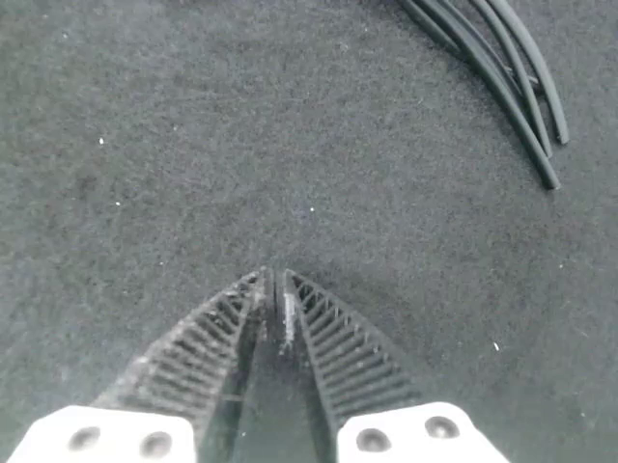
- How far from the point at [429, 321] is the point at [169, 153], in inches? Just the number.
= 3.9
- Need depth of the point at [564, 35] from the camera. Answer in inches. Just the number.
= 6.4
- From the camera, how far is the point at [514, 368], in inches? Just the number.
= 5.9
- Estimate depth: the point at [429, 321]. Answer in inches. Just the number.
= 5.7
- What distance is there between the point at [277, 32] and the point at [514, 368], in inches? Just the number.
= 5.4
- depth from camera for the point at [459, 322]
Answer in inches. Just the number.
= 5.8
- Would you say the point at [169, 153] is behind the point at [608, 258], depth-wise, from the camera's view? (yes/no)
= No
